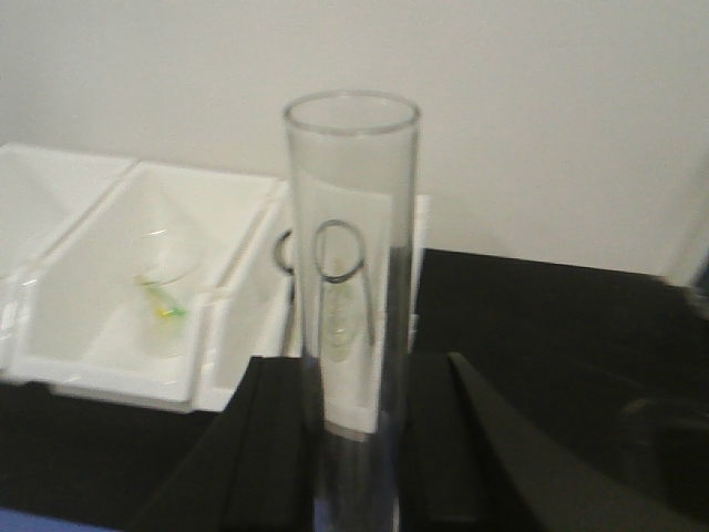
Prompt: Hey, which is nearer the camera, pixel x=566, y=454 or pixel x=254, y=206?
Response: That's pixel x=566, y=454.

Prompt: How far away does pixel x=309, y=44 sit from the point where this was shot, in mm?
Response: I'd estimate 541 mm.

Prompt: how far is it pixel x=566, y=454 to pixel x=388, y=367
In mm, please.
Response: I'd say 30 mm.

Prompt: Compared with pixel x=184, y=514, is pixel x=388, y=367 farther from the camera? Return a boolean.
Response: true

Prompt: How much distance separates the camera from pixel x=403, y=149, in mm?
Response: It's roughly 91 mm from the lens.

